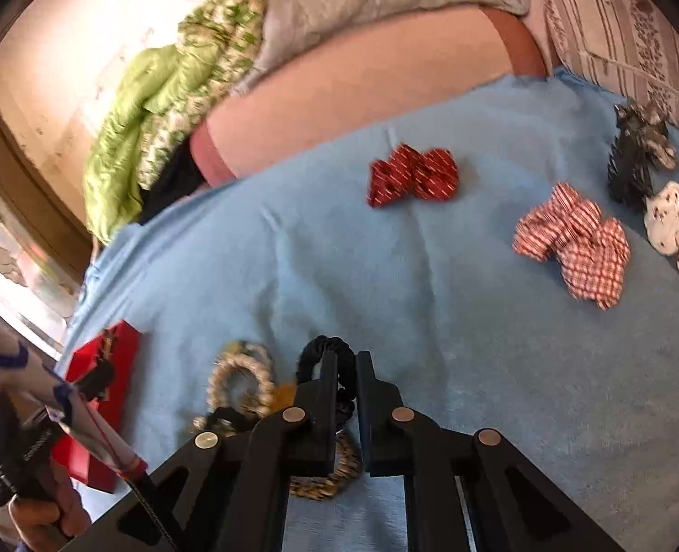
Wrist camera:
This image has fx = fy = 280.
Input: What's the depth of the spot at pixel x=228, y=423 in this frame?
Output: 6.3 in.
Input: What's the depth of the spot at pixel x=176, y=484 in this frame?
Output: 1.8 in.
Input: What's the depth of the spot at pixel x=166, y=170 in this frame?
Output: 22.9 in.
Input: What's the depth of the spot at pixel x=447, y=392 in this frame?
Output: 5.4 in.
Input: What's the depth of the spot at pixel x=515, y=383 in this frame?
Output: 4.8 in.
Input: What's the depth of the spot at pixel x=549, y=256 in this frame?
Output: 5.7 in.
